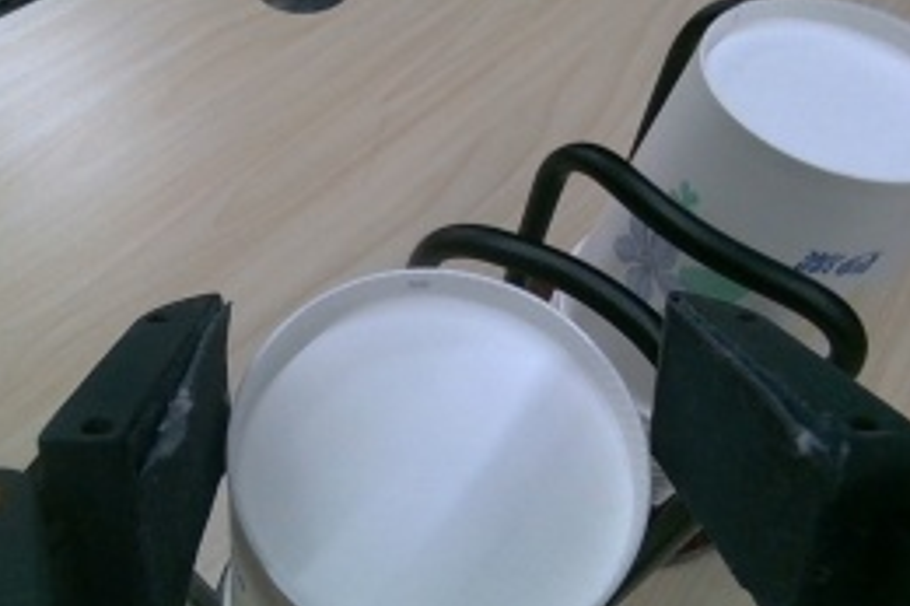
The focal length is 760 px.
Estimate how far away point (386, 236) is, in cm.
29.7
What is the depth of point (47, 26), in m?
0.37
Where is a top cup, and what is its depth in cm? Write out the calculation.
Location: (439, 474)
Edge pixels: (232, 493), (649, 493)
Size in the image = 649 - 232 = 417 px
Real size ≈ 4.6 cm
Depth = focal length * real size / size in the image = 760 * 4.6 / 417 = 8.4 cm
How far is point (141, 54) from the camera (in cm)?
35.8
